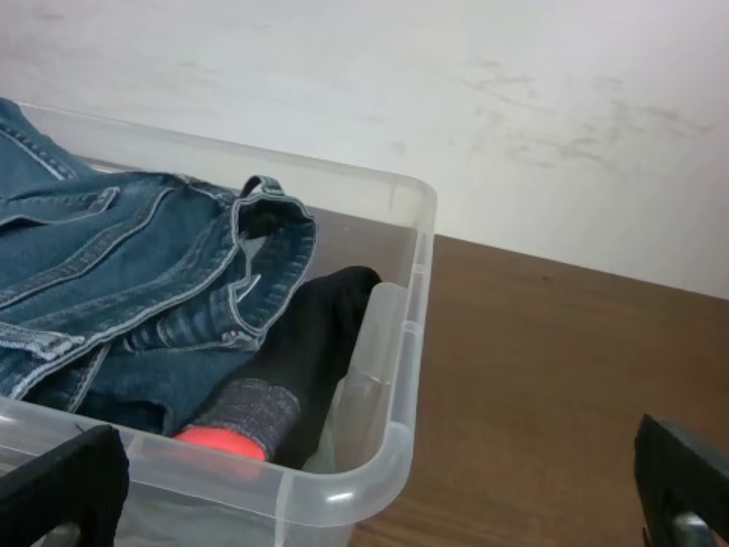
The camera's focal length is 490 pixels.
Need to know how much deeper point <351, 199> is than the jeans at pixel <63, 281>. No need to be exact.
0.13 metres

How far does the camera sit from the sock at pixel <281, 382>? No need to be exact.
0.23 metres

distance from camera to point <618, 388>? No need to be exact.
0.41 metres

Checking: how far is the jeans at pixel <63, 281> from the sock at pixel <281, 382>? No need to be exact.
0.12 metres

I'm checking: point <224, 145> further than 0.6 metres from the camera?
No

